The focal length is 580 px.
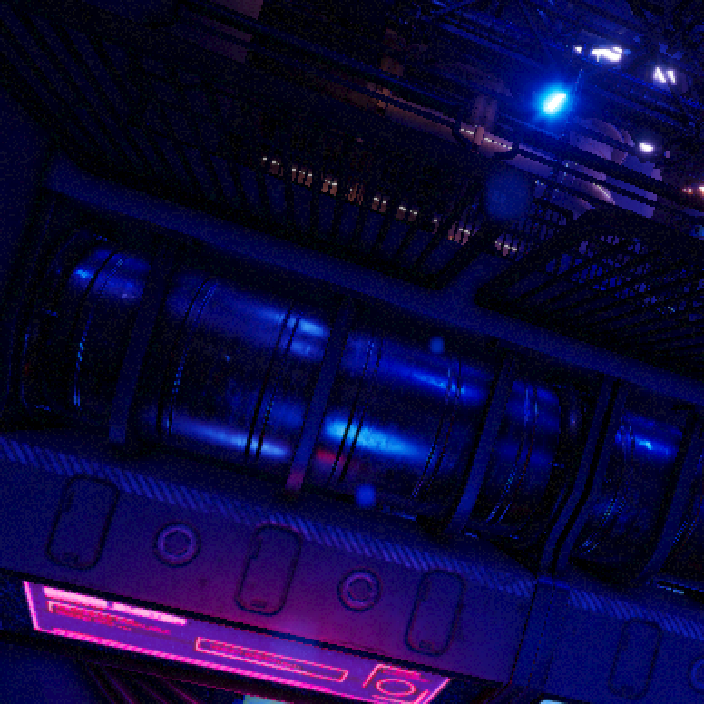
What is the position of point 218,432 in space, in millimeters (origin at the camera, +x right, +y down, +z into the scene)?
(-1157, 750, 5228)

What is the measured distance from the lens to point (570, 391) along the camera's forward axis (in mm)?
5583

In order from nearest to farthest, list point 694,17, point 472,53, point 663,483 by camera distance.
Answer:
point 663,483, point 694,17, point 472,53

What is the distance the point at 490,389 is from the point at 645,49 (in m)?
19.0

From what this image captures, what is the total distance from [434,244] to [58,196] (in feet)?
9.81

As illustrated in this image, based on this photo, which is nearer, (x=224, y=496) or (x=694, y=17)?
(x=224, y=496)

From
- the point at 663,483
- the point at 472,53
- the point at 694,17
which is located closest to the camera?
the point at 663,483

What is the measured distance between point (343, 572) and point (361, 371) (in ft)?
5.77

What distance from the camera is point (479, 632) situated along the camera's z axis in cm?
485

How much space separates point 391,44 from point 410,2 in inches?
473

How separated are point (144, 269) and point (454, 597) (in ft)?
13.0

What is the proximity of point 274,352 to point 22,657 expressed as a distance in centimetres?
423

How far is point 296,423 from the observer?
5.12 m

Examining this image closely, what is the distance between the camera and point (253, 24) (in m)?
5.21

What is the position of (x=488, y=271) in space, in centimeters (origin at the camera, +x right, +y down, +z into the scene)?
(120, -67, 501)

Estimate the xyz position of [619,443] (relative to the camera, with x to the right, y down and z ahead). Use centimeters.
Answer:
(261, 91, 535)

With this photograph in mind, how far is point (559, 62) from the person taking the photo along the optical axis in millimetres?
19051

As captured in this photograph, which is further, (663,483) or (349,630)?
(663,483)

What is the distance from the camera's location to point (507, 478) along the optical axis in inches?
204

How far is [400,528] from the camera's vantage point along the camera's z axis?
5520mm

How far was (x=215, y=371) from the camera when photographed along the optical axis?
16.6 ft

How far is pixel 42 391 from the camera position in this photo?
524 cm

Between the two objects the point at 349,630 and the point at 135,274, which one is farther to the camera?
the point at 135,274
